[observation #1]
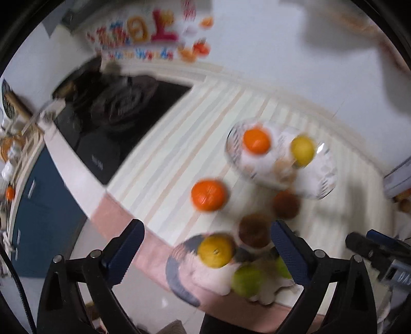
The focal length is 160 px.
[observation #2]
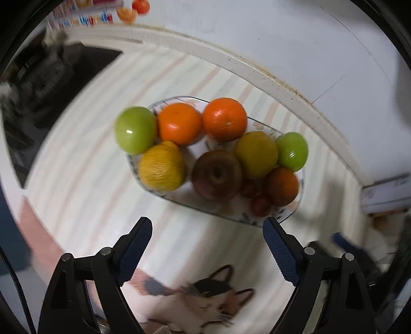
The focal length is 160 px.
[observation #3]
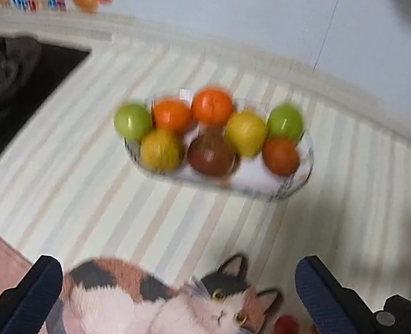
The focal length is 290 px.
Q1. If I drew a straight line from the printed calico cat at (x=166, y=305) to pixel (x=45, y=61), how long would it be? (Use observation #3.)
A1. approximately 540 millimeters

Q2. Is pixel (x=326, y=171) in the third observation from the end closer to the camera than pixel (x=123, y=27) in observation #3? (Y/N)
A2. Y

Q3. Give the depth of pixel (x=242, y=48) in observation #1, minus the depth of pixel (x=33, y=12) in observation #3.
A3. -265 millimeters

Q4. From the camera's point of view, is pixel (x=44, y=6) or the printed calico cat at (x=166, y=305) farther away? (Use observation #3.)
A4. pixel (x=44, y=6)

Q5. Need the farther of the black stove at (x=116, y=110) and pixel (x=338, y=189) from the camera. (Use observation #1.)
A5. the black stove at (x=116, y=110)

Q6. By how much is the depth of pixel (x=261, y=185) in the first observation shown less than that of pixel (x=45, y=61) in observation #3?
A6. 208 millimeters

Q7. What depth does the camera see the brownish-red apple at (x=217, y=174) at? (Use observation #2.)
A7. approximately 168 millimeters

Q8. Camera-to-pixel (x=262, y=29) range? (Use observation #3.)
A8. approximately 447 millimeters

